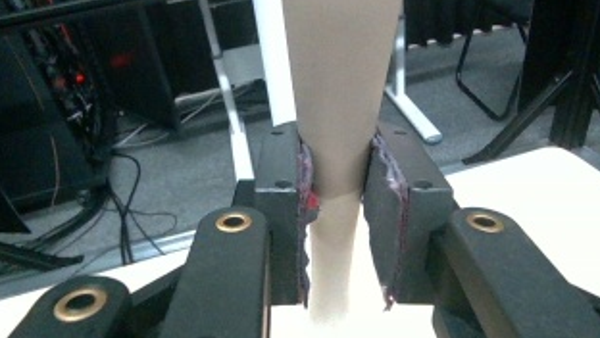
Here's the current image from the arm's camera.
1. The tan tapered handle located at [343, 58] — depth?
0.08 m
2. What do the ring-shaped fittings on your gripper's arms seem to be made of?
Brass-coloured metal
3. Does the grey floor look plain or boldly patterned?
Plain, with no bold pattern
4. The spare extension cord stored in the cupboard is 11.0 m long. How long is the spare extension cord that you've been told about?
11.0 m
5. What distance separates the point at [239, 110] from the camera?
2.01 m
6. What's the camera depth reading for the point at [110, 120]?
1.92 m
7. Tell me whether the point at [383, 331] is closer to the camera than the point at [29, 66].
Yep
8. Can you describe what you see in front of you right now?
My two dark gripper jaws are on either side of a tan, upright object that stands over a white surface. Beyond it there is a grey floor with white metal legs, loose black cables and part of a dark chair frame. On the left there is dark equipment with small red lights.
